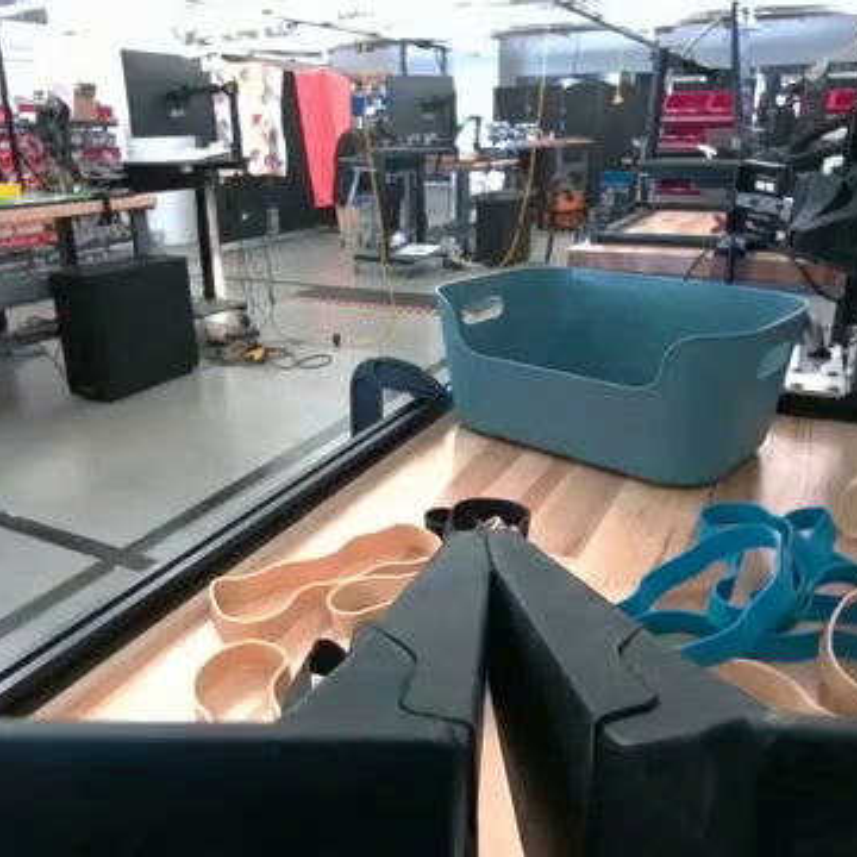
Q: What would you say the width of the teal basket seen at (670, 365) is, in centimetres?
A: 25.4
